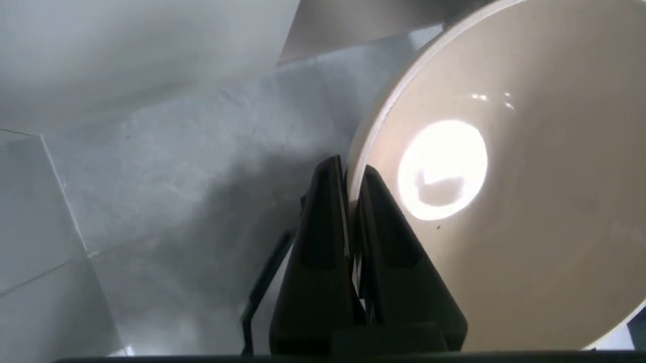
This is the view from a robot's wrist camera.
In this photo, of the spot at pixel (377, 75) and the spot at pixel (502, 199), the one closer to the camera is the spot at pixel (502, 199).
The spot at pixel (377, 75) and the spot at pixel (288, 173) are 11.8in apart.
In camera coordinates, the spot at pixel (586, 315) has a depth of 6.1in.
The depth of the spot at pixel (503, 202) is 7.6in.
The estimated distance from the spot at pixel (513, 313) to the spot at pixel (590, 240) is 2.2in.
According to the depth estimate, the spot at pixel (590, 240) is 6.7in from the camera.
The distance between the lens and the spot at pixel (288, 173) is 27.7in.
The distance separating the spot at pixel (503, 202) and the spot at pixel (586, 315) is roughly 2.6in.
